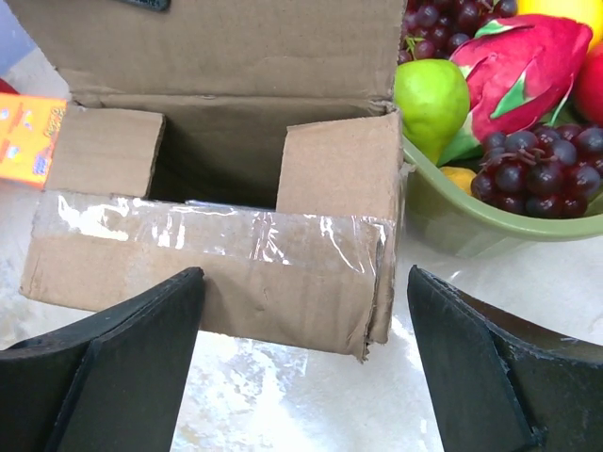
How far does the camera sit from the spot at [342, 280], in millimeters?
142

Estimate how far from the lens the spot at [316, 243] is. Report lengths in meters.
0.146

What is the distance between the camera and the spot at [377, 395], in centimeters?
32.6

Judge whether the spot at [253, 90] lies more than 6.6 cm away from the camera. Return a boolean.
True

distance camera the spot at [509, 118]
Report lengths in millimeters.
284

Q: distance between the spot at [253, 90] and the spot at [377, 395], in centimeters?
27.6

